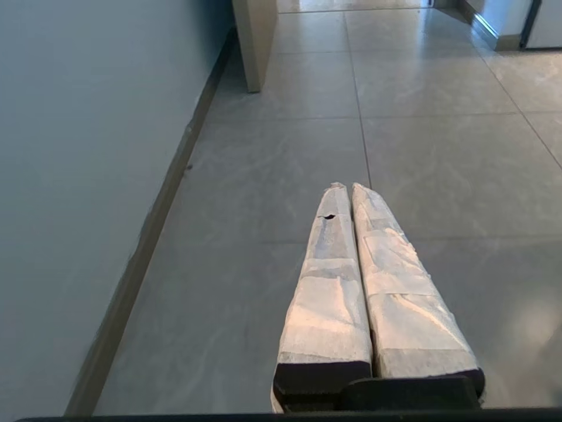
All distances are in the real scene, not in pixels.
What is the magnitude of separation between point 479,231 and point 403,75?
0.91 m

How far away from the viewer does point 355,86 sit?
1.57 metres

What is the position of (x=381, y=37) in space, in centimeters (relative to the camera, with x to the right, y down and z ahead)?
(51.4, -88.2, 191.9)

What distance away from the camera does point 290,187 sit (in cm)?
114.5

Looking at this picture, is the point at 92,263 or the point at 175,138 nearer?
the point at 92,263

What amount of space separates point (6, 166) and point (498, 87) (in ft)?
5.29

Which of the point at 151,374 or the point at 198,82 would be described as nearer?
the point at 151,374

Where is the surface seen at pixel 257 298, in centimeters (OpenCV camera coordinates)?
(-5.2, 19.8, 87.8)

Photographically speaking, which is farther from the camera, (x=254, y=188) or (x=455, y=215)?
(x=254, y=188)

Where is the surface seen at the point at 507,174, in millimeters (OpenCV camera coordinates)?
(686, -109, 1096)

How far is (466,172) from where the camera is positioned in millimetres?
1118

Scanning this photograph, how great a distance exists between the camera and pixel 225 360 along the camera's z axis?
0.78 metres

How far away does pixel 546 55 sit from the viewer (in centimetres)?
164.8

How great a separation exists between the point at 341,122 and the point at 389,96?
27.3 centimetres

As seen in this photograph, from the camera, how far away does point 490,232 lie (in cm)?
94.3

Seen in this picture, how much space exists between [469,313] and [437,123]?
30.35 inches

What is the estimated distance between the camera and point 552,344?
2.364ft

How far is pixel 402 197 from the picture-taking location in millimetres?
1068

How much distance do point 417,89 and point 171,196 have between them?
103.7 centimetres

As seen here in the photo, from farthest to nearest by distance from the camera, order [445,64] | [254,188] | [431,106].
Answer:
[445,64] → [431,106] → [254,188]

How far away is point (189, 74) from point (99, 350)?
93.4 centimetres

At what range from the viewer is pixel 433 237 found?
95.3 cm

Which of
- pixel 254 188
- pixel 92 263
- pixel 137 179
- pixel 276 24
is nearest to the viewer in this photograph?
pixel 92 263
